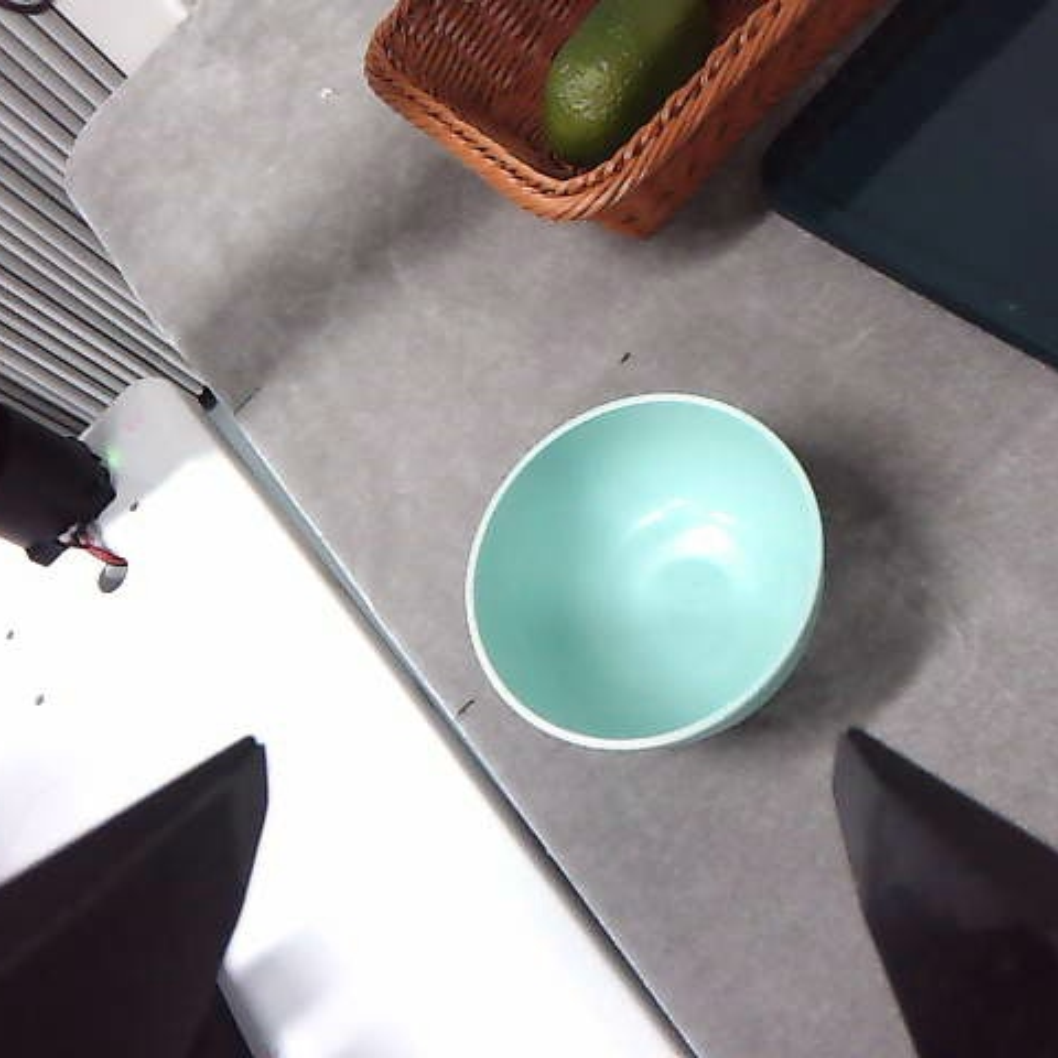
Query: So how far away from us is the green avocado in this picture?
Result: Looks like 40 cm.
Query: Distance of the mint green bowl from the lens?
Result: Maybe 37 cm.
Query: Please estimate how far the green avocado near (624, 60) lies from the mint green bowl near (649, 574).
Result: They're about 20 cm apart.
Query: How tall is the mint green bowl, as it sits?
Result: I'd say 5 cm.
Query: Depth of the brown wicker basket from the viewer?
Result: 49 cm or so.
